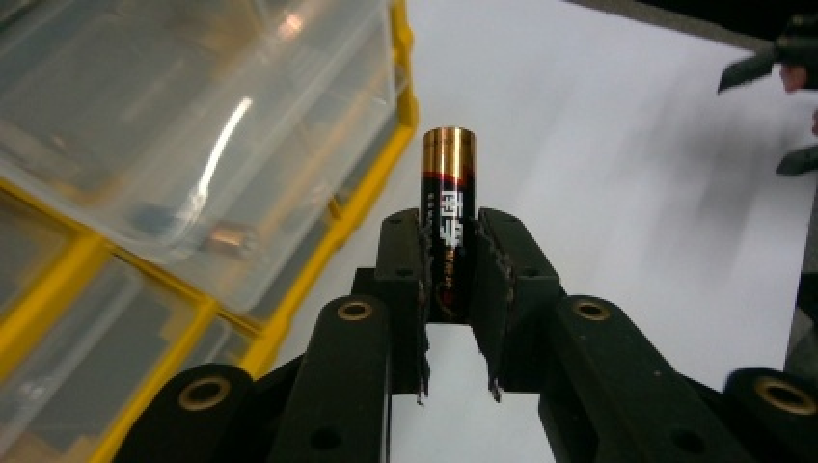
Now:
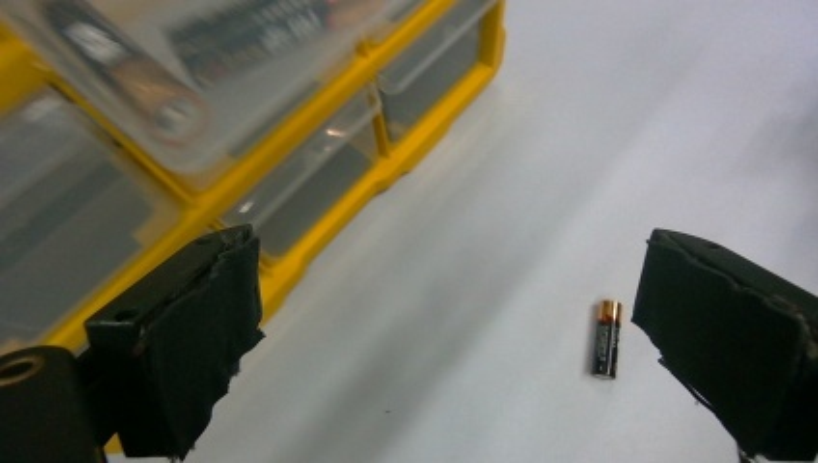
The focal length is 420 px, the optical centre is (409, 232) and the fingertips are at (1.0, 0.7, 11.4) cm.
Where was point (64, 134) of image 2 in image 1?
[123, 280]
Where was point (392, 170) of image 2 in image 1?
[347, 229]
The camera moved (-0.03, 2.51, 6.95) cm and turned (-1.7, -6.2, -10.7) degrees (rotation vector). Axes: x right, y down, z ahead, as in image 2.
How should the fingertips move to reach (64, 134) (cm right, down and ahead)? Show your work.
Match in image 1: (123, 280)
Lens distortion: small
Without the rotation = (123, 280) rotated by (1.7, 6.2, 10.7) degrees = (183, 219)
Disparity in x = 183 - 64 = 119 px
Pixels from centre = 183 - 409 = -226 px
Depth = (focal length * move right - pixels from centre * move ahead) / disparity = (420 * (-0.03) - (-226) * 6.95) / 119 = (-12.6 - (-1570.7)) / 119 = 1558.1 / 119 = 13.1 cm
Right of the camera = (x - centre x) * depth / focal length = (64 - 409) * 13.1 / 420 = -10.8 cm
Down from the camera = (y - centre y) * depth / focal length = (134 - 232) * 13.1 / 420 = -3.1 cm
From the fingertips = (right, down, depth) - fingertips = (-10.8, -3.1, 13.1) - (1.0, 0.7, 11.4) = (-11.8, -3.8, 1.7) cm
Would closing now pinch that exact spot? no
